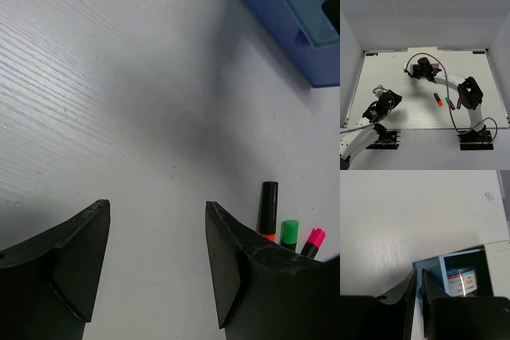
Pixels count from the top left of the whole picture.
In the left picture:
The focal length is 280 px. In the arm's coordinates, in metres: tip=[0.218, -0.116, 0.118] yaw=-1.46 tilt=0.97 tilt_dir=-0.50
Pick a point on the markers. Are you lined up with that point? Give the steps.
Markers: pixel (268, 212)
Going straight down, the gripper lands at: (78, 181)
Error right in the image ≈ 0.258 m
Error up in the image ≈ -0.067 m
Image right, in the arm's axes = (cos(yaw), sin(yaw)) = (cos(-1.46), sin(-1.46)) = (0.111, -0.994)
Image up, in the arm's axes = (-sin(yaw), cos(yaw)) = (0.994, 0.111)
Move = error right × image right + error up × image up = 0.258 × (0.111, -0.994) + (-0.067) × (0.994, 0.111) = (-0.038, -0.264) m
New position = tip + move = (0.218, -0.116) + (-0.038, -0.264) = (0.180, -0.380) m
Length of the move = √((-0.038)² + (-0.264)²) = 0.267 m
Lined up (within 0.02 m)? 0.267 ≥ 0.02, so no
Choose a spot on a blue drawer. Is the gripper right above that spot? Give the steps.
Blue drawer: pixel (294, 43)
Going straight down, the gripper lands at: (78, 181)
Error right in the image ≈ 0.268 m
Error up in the image ≈ 0.151 m
Image right, in the arm's axes = (cos(yaw), sin(yaw)) = (cos(-1.46), sin(-1.46)) = (0.111, -0.994)
Image up, in the arm's axes = (-sin(yaw), cos(yaw)) = (0.994, 0.111)
Move = error right × image right + error up × image up = 0.268 × (0.111, -0.994) + 0.151 × (0.994, 0.111) = (0.180, -0.250) m
New position = tip + move = (0.218, -0.116) + (0.180, -0.250) = (0.398, -0.366) m
Length of the move = √(0.180² + (-0.250)²) = 0.308 m
Lined up (within 0.02 m)? 0.308 ≥ 0.02, so no
